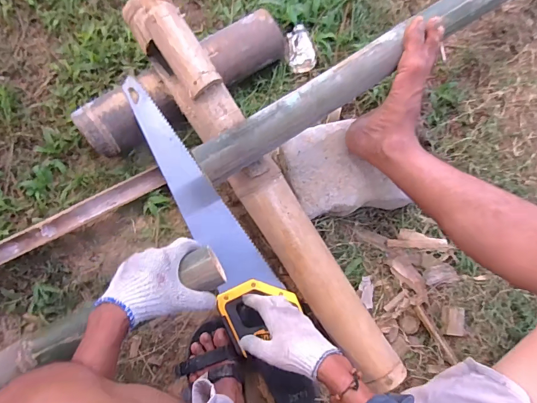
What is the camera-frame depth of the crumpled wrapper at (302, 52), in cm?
80.6
